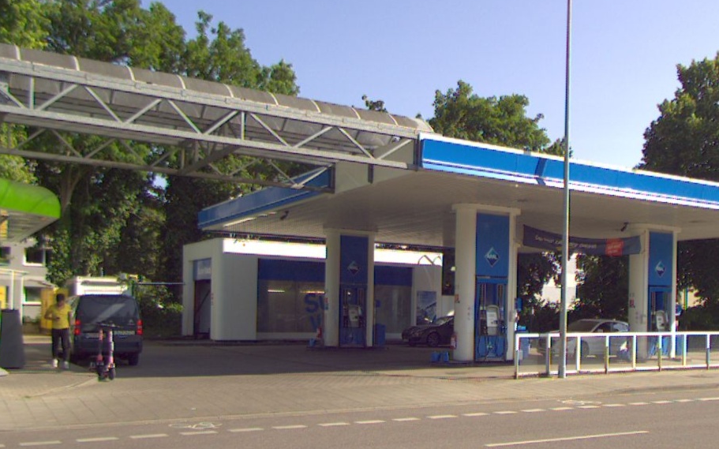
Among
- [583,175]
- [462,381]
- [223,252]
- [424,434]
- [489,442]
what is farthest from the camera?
[223,252]

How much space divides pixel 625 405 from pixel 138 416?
27.0 ft

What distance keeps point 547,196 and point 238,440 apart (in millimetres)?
16211

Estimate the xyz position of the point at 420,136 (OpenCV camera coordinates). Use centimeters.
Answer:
(144, -197, 1844)

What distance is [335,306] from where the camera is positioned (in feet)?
102

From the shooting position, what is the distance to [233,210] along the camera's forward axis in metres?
28.9

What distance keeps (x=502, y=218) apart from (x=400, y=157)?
682 centimetres

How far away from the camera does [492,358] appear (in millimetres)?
23210

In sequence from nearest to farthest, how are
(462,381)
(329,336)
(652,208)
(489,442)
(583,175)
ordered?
(489,442) < (462,381) < (583,175) < (652,208) < (329,336)

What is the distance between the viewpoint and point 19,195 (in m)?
16.6

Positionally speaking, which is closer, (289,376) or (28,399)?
(28,399)

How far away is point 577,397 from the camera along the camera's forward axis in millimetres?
14615

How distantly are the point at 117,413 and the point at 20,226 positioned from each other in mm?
11692

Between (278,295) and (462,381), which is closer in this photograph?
(462,381)

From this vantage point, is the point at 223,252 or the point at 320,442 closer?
the point at 320,442

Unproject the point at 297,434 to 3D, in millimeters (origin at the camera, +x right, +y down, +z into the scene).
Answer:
(-773, 2530, 9574)

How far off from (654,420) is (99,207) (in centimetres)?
3601

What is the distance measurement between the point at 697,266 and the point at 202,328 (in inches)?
1104

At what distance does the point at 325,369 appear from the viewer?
18399 millimetres

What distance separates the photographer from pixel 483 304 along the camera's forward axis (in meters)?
23.6

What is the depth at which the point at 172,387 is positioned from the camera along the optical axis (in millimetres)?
14492

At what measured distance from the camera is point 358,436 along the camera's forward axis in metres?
9.59

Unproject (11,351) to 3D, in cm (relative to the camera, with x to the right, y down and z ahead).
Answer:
(-791, 280, 1785)
